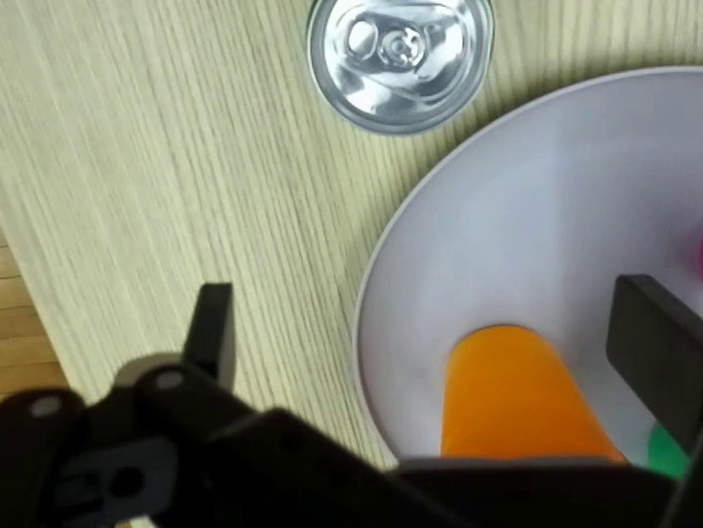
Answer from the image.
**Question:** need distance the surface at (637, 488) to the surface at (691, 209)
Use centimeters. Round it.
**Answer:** Approx. 27 centimeters.

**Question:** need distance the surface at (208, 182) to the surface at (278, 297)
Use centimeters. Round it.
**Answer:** Approx. 7 centimeters.

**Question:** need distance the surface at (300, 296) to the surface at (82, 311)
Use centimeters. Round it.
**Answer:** Approx. 12 centimeters.

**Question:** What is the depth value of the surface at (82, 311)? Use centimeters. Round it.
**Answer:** Approx. 38 centimeters.

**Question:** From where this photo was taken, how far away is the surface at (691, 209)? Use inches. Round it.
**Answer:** Approx. 13 inches.

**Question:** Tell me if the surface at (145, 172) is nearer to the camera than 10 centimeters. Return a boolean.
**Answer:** False

